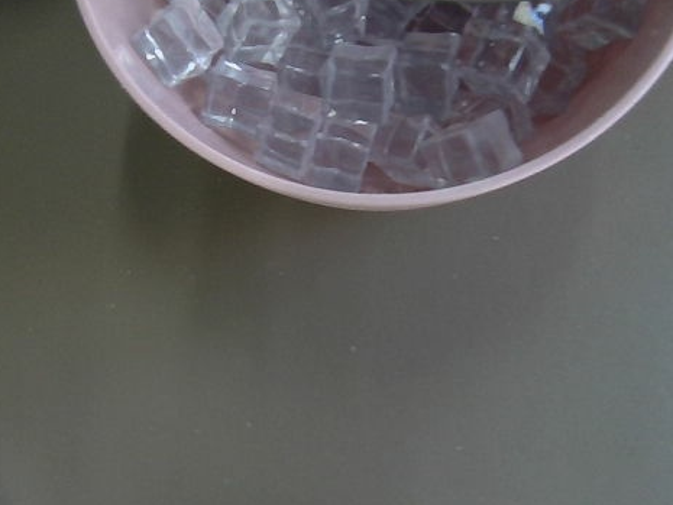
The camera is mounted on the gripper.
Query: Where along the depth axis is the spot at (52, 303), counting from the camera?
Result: Approx. 29.4 cm
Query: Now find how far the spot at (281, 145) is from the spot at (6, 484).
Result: Approx. 18.9 cm
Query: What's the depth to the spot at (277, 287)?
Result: Approx. 29.0 cm
